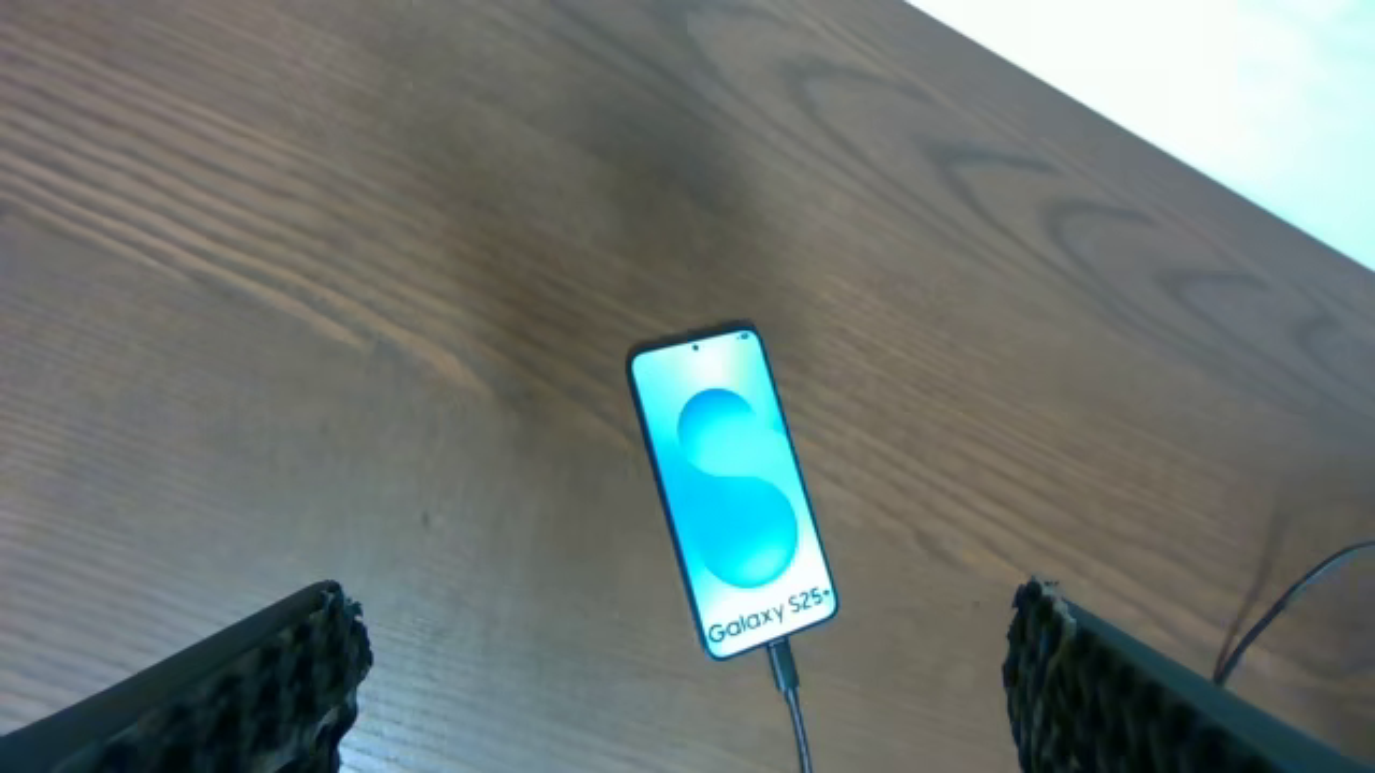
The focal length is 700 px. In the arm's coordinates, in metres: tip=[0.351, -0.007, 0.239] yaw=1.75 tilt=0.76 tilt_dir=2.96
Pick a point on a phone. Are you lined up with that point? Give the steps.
Phone: pixel (714, 426)
Going straight down, the gripper lands at: (518, 580)
Error right in the picture ≈ 0.091 m
Error up in the picture ≈ 0.077 m
Picture right, in the arm's axes = (cos(yaw), sin(yaw)) = (cos(1.75), sin(1.75)) = (-0.178, 0.984)
Picture up, in the arm's axes = (-sin(yaw), cos(yaw)) = (-0.984, -0.178)
Move = error right × picture right + error up × picture up = 0.091 × (-0.178, 0.984) + 0.077 × (-0.984, -0.178) = (-0.092, 0.076) m
Target = tip + move = (0.351, -0.007) + (-0.092, 0.076) = (0.259, 0.069) m
Distance to move = √((-0.092)² + 0.076²) = 0.119 m
Lined up (within 0.02 m)? 0.119 ≥ 0.02, so no
